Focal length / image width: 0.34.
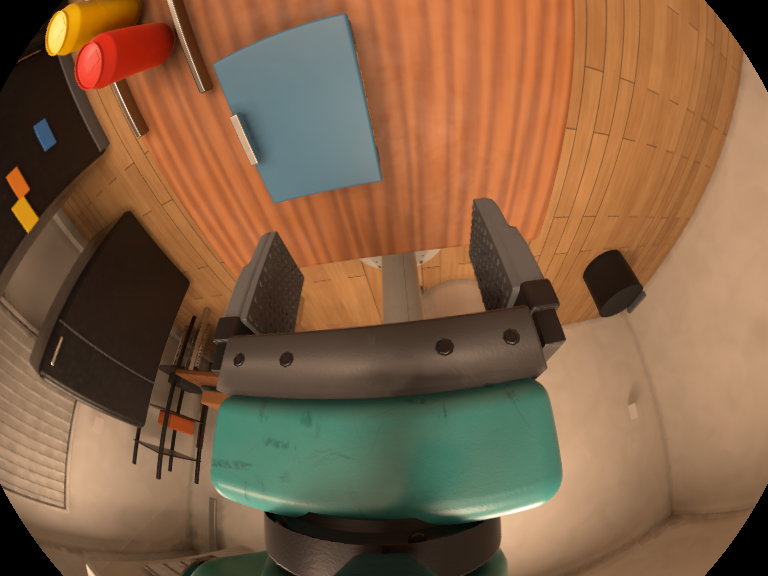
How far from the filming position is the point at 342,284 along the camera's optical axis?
1747mm

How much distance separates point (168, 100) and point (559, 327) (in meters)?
0.430

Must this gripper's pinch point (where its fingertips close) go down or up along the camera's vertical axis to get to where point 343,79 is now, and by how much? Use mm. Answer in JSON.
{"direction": "up", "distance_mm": 161}

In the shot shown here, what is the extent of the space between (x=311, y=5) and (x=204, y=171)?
259 millimetres

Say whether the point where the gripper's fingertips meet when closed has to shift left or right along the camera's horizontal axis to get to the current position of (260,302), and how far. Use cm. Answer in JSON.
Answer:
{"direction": "left", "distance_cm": 4.8}

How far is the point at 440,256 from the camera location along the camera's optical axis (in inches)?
61.12

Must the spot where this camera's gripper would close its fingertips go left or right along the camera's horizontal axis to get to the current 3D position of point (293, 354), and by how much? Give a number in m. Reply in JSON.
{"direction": "left", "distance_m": 0.022}

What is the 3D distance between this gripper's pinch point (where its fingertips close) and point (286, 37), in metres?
0.207

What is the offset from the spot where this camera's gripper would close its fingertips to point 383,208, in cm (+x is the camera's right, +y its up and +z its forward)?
(0.3, 9.0, 23.1)

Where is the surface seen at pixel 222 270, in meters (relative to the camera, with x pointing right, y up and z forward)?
(-1.137, 0.123, 1.584)

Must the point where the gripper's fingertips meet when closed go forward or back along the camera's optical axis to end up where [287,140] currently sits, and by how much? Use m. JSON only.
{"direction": "forward", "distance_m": 0.092}

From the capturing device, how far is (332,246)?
1.365 ft

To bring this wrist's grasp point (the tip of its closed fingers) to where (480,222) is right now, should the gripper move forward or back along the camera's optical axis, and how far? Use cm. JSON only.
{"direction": "back", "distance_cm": 2.5}

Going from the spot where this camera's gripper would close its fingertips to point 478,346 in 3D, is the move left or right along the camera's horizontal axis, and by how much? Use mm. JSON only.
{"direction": "right", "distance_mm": 27}

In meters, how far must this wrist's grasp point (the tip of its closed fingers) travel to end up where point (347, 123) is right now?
0.161

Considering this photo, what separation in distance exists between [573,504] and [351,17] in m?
3.056

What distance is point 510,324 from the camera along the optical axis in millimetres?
62

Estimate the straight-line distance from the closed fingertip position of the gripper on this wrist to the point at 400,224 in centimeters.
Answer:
26.6

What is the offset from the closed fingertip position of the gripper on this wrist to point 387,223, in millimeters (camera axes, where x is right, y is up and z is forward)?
(9, 73, 253)

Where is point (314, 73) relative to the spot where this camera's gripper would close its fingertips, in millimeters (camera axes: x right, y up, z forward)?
(-58, 166, 40)
